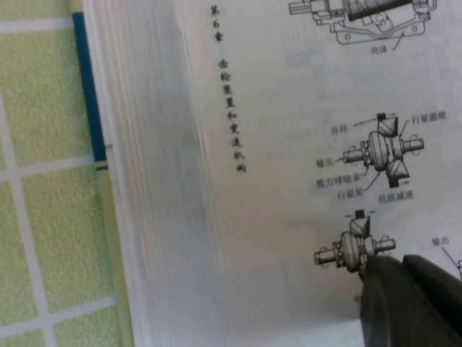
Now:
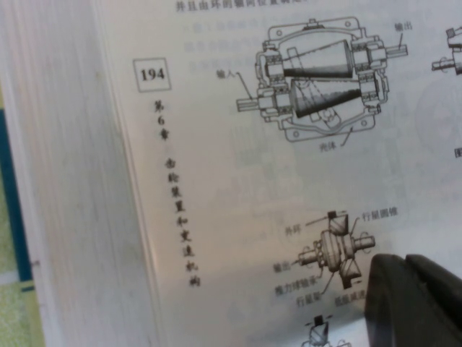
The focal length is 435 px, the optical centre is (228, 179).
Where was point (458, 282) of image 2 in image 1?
on the gripper
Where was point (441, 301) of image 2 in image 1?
on the gripper
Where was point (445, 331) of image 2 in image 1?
on the gripper
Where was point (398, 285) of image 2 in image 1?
on the gripper
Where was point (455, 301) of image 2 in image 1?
on the gripper
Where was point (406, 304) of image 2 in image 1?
on the gripper
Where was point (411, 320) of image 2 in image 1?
on the gripper
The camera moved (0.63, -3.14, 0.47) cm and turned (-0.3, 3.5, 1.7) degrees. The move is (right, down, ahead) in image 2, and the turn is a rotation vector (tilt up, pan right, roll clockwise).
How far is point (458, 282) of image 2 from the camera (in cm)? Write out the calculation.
Match in image 1: it moves with the camera, so can't triangulate
Estimated depth ~ 9.4 cm
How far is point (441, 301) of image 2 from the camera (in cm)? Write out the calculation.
Match in image 1: it moves with the camera, so can't triangulate
Estimated depth ~ 8.9 cm
